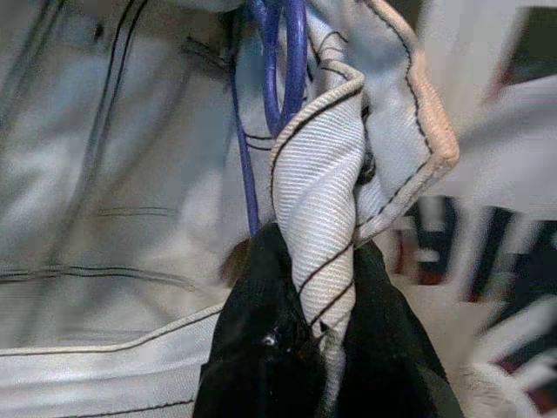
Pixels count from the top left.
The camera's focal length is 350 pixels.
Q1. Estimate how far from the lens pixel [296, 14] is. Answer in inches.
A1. I'd say 3.0 inches.

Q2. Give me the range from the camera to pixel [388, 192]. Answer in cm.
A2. Maybe 6.7 centimeters.

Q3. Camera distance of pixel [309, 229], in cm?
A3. 6.4 centimeters from the camera.

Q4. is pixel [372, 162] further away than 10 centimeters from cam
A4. no

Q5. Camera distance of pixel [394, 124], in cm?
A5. 6.6 centimeters or so.

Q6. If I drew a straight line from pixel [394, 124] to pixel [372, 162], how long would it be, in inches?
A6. Roughly 0.3 inches.

